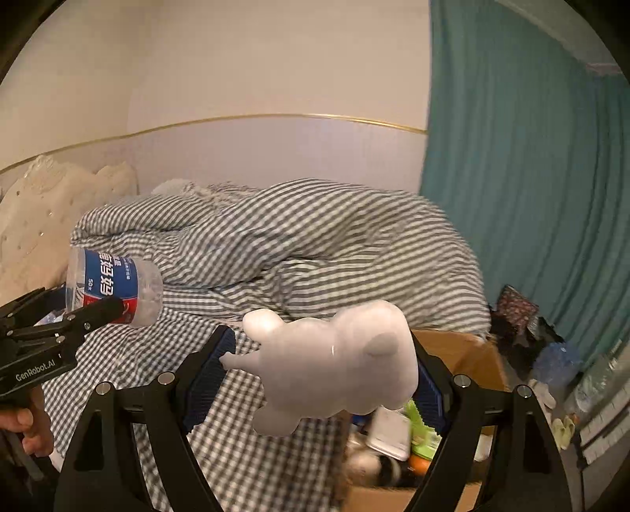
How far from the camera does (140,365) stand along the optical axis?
417mm

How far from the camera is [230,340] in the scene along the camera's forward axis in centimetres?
11.2

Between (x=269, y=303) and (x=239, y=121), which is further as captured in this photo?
(x=239, y=121)

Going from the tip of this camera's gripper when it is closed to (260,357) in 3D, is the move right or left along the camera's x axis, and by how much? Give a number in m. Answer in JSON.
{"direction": "left", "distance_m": 0.023}

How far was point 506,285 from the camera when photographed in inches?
58.01

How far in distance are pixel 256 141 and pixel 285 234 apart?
999 millimetres

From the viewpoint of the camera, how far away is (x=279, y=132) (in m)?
1.186

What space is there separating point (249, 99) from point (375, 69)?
71.4 cm

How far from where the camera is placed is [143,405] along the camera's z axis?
5.4 cm

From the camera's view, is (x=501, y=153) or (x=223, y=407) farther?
(x=501, y=153)

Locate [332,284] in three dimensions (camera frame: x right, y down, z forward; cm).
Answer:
(3.7, 4.1, 50.2)

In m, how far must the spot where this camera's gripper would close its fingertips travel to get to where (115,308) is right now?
0.146

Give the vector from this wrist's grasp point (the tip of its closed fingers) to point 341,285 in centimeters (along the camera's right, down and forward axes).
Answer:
(5.2, 0.7, 36.9)

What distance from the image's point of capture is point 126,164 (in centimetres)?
131.6

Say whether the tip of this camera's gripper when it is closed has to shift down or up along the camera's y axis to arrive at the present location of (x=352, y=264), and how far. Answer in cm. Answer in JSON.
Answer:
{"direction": "up", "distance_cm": 3.7}

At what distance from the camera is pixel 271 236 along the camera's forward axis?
498 mm

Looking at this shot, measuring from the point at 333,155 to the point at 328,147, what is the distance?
54 mm

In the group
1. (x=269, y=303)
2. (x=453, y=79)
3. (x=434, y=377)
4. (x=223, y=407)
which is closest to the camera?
(x=434, y=377)

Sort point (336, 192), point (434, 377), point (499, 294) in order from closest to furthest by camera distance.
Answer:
point (434, 377), point (336, 192), point (499, 294)

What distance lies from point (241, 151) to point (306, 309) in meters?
1.126

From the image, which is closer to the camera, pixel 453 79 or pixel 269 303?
pixel 269 303

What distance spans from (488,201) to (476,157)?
289 millimetres

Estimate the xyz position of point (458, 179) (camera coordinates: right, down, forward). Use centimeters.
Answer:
(84.1, -50.0, 118.6)

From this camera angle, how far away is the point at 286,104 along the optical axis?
110.9 centimetres

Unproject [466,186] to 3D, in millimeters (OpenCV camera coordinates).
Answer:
(906, -462, 1197)

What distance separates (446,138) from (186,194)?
4.548 ft

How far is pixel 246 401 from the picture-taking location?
40.3 centimetres
